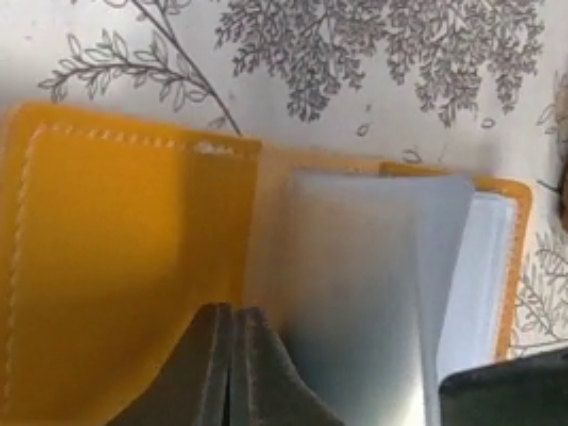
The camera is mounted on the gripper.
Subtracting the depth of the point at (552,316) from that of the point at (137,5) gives -5 inches.
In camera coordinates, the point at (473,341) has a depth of 7 inches.
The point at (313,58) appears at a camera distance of 7 inches.
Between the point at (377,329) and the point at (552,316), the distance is 5 inches.
